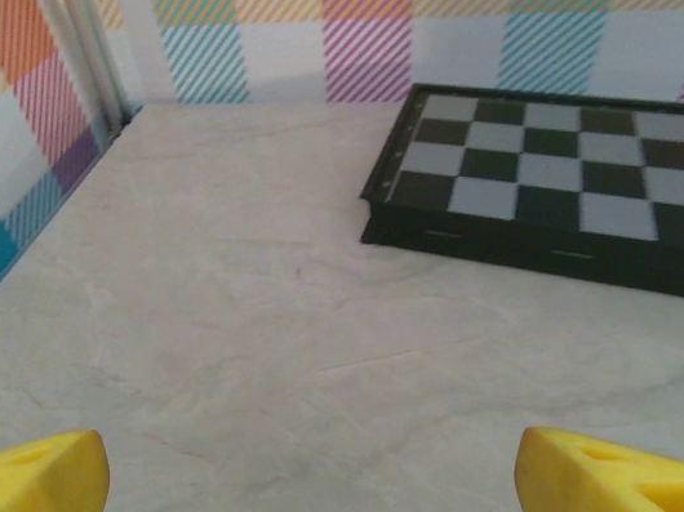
Camera distance of the board at <554, 187>, in centimetres?
34.8 centimetres

Work out how far the point at <640, 421> is from the camera's viewpoint. I need it in centimetres.
26.6 centimetres

Estimate the real-world distance between the board at <554, 187> and the point at <600, 409>. I need it in centimetres.
14.8 centimetres

